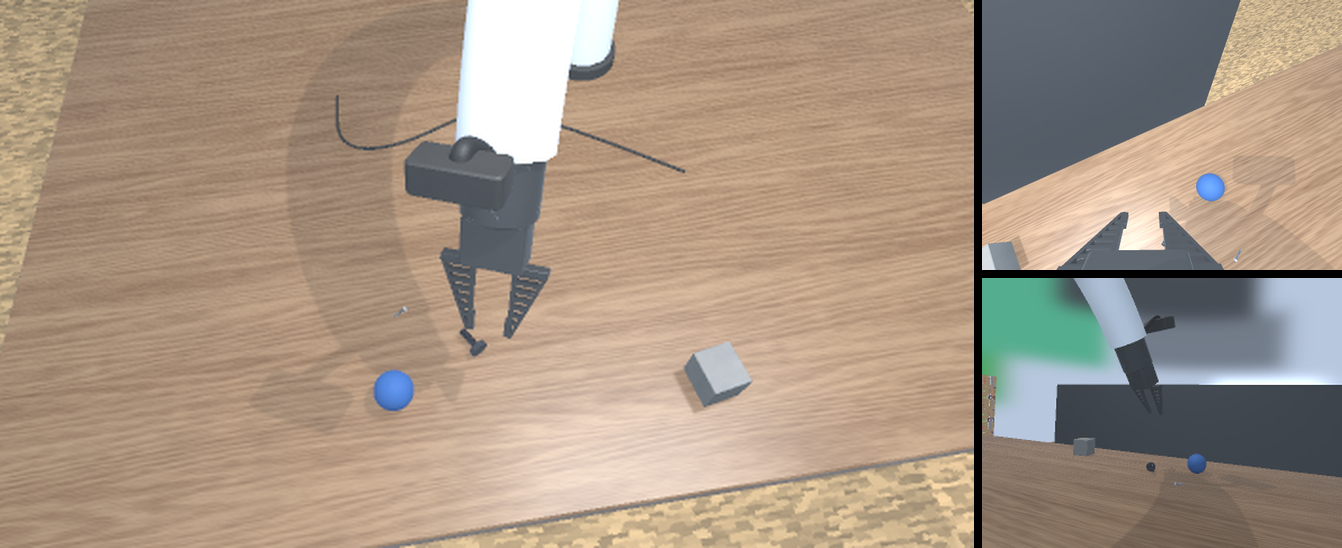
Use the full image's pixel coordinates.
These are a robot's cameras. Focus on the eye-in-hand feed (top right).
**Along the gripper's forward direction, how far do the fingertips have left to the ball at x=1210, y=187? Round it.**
8 cm

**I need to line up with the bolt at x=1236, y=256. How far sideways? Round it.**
right by 12 cm

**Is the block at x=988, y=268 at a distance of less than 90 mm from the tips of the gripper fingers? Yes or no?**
no

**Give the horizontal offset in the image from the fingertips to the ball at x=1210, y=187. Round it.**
right by 9 cm

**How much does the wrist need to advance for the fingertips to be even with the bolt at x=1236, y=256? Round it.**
7 cm

